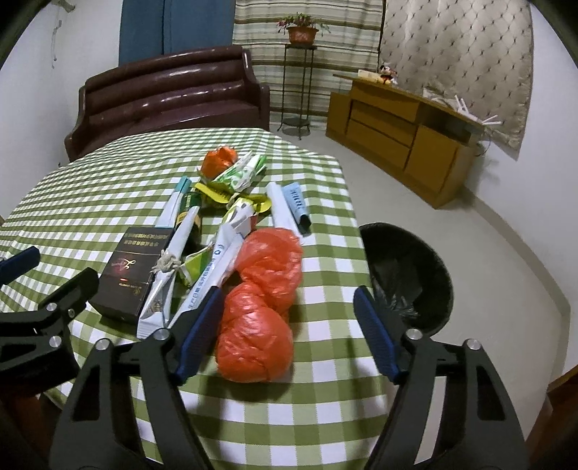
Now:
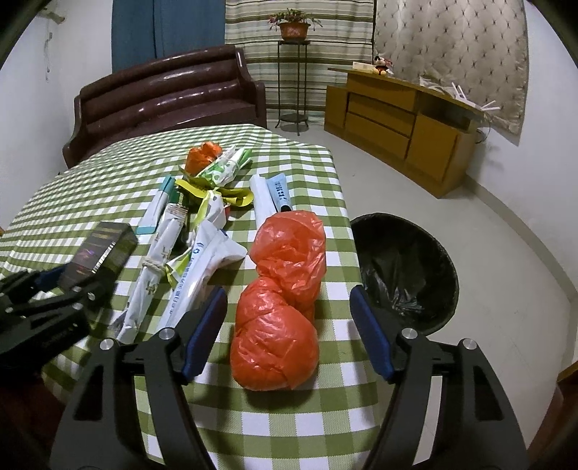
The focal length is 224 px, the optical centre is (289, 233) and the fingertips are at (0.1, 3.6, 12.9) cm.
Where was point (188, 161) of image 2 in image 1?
[205, 163]
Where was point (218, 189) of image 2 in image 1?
[238, 194]
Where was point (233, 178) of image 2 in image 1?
[249, 184]
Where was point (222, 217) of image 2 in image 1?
[247, 222]
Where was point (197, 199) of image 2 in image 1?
[215, 203]
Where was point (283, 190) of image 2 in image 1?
[299, 199]
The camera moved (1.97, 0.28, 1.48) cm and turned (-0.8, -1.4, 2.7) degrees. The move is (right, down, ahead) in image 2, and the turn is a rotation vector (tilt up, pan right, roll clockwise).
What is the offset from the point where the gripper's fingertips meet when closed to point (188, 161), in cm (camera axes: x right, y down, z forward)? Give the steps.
In image 1: (205, 163)
Lens distortion: too large to triangulate
Estimated depth ≈ 23.8 cm
Right of the camera ≈ -12.1 cm
Down from the camera ≈ -8.7 cm
Offset = (right, down, depth) - fingertips = (-12.1, -8.7, 23.8) - (0.1, 3.6, 12.9) = (-12.2, -12.3, 10.9) cm
Between the fingers? no
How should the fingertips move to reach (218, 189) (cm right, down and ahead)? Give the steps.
In image 1: (238, 194)
Lens distortion: too large to triangulate
Estimated depth ≈ 20.1 cm
Right of the camera ≈ -6.8 cm
Down from the camera ≈ -4.2 cm
Offset = (right, down, depth) - fingertips = (-6.8, -4.2, 20.1) - (0.1, 3.6, 12.9) = (-6.9, -7.8, 7.2) cm
Between the fingers? no
